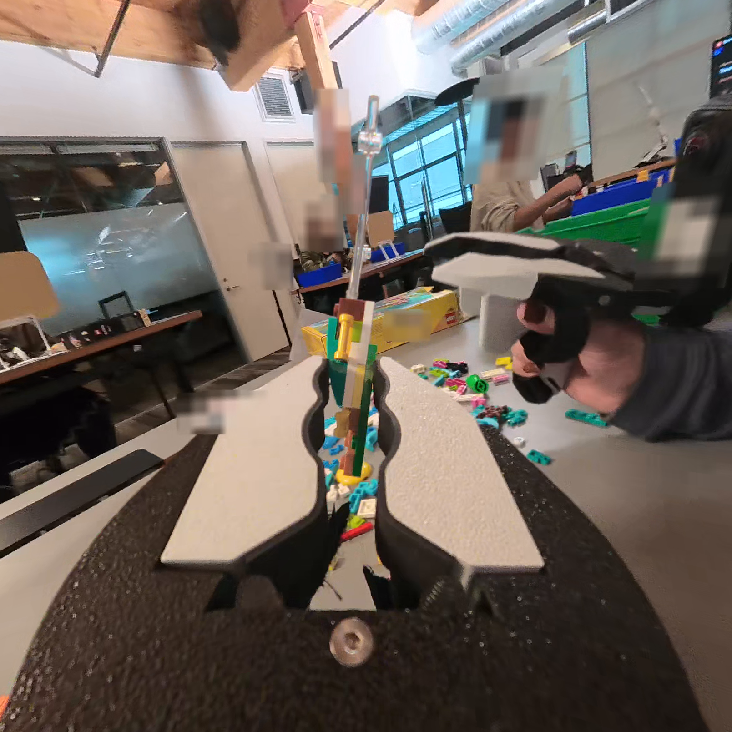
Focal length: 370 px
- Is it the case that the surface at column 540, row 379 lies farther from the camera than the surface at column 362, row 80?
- No.
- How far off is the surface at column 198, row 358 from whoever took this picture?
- The camera is 395cm from the surface at column 198, row 358.
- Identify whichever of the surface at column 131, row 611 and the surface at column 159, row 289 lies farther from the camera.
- The farther one is the surface at column 159, row 289.
